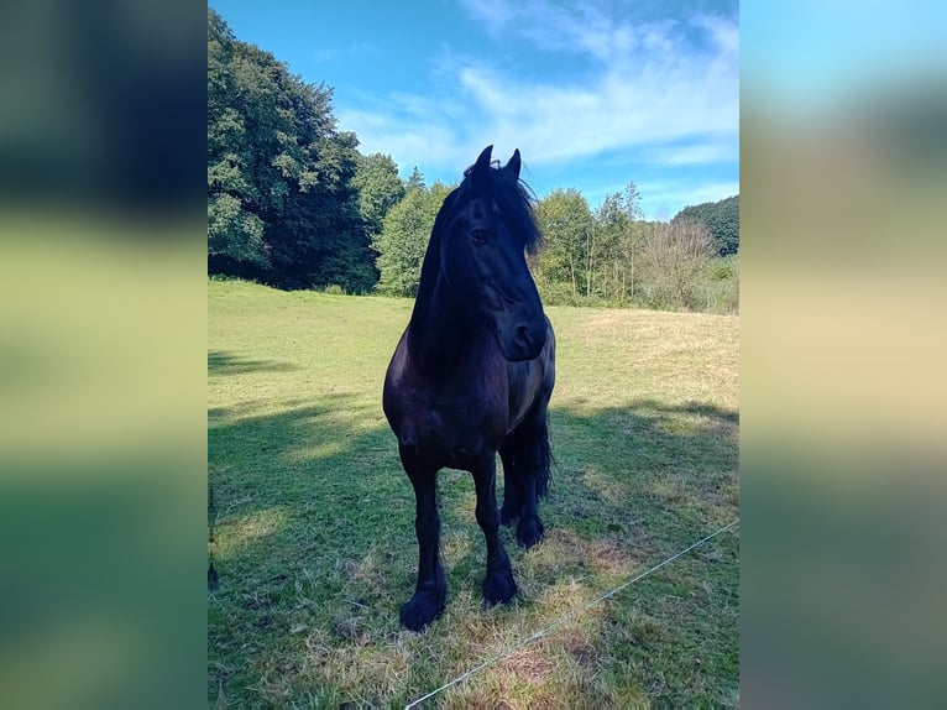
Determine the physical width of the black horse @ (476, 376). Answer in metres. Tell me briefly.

The span of the black horse @ (476, 376) from edge to edge is 0.71 metres.

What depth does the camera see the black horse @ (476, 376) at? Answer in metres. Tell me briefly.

Measured from the camera, the black horse @ (476, 376) is 2.50 metres away.

